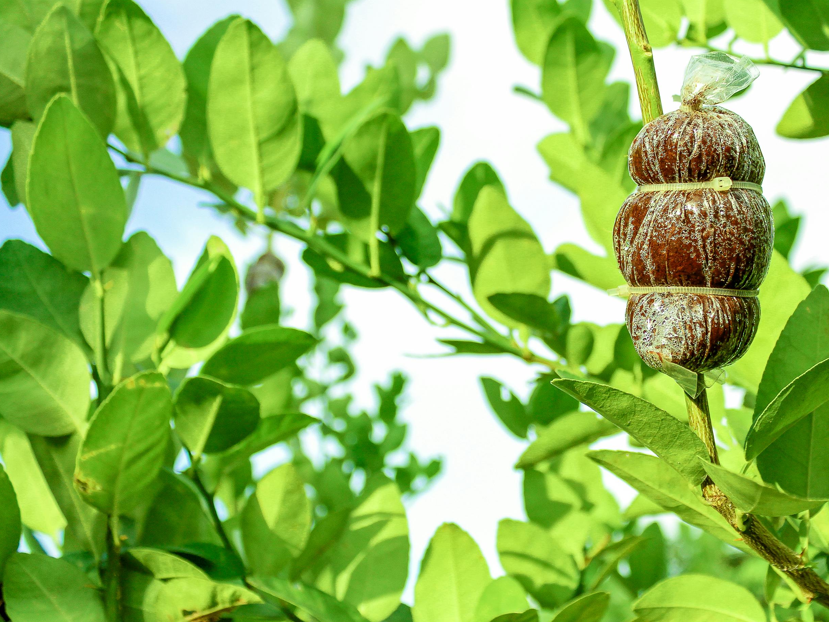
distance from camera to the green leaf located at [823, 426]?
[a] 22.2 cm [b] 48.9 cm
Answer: [b]
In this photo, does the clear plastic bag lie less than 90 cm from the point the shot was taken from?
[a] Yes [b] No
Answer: [a]
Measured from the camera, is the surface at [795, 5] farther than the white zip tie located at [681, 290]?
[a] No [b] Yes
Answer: [b]
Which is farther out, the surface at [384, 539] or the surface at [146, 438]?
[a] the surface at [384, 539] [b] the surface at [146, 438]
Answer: [a]
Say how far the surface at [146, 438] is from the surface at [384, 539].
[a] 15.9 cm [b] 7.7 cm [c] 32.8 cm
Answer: [a]
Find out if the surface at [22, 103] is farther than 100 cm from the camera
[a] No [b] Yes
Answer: [a]
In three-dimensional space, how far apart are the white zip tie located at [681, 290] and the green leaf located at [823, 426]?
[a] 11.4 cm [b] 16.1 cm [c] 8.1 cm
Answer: [a]
